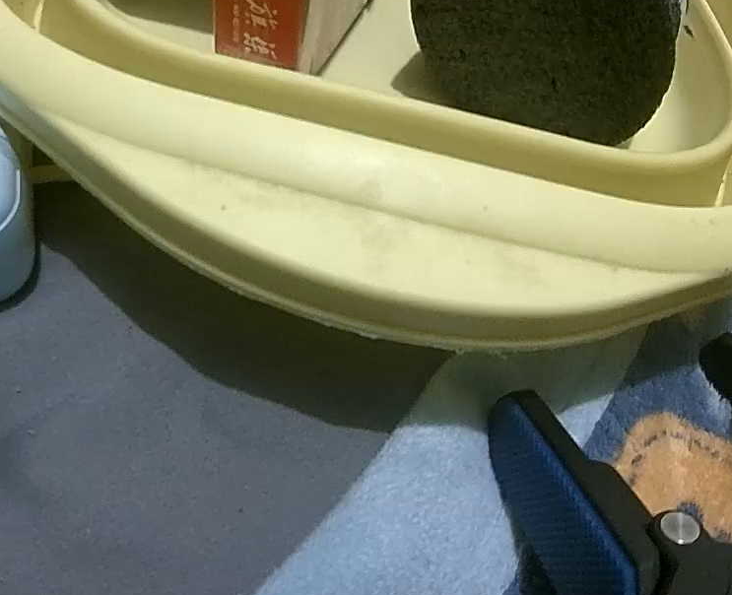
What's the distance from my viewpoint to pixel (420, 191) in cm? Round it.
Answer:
Around 8 cm.
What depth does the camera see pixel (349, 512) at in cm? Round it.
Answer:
Around 10 cm.
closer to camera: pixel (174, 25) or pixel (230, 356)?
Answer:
Pixel (230, 356).
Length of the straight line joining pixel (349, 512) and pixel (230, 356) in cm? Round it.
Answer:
Around 4 cm.
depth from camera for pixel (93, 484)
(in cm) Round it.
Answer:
Around 9 cm.
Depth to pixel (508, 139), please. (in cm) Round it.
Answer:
Around 10 cm.
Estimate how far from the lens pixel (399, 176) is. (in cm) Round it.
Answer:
Around 8 cm.
